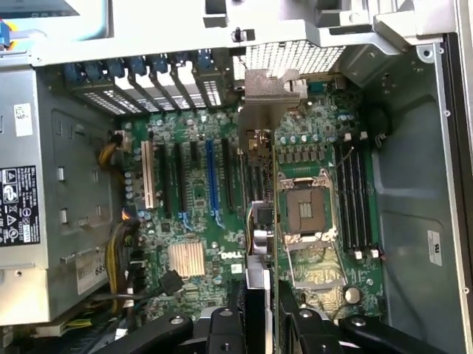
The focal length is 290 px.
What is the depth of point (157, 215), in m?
0.379
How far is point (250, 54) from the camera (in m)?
0.268
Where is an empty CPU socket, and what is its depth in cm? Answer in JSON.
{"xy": [307, 206], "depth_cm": 37.4}
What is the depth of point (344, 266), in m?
0.371
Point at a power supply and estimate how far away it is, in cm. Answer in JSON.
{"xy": [44, 184], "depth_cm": 23.8}
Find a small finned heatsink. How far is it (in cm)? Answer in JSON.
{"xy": [186, 259], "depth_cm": 37.3}
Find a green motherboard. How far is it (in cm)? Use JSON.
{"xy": [200, 220], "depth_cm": 37.8}
